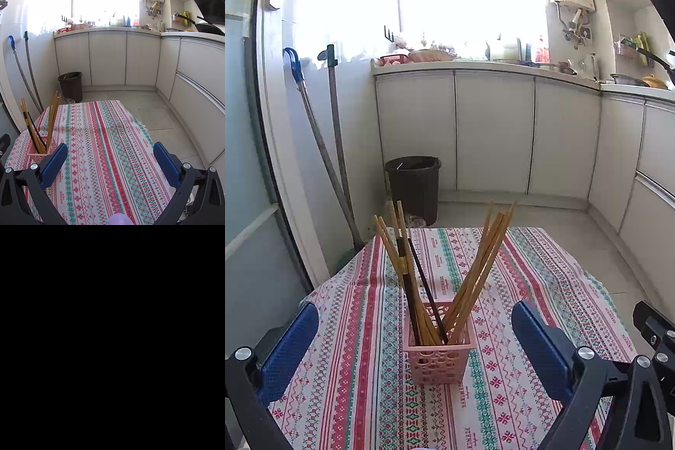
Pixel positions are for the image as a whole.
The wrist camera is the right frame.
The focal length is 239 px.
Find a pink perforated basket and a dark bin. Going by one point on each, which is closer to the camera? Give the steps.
Pink perforated basket: at (439, 360), depth ≈ 24.0 cm
Dark bin: at (414, 187), depth ≈ 100.2 cm
Comparison: 24.0 < 100.2
Answer: pink perforated basket
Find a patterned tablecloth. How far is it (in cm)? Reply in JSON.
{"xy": [354, 333], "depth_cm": 36.3}
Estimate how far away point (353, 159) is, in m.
0.904
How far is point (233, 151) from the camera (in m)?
0.261
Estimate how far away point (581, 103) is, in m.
0.856
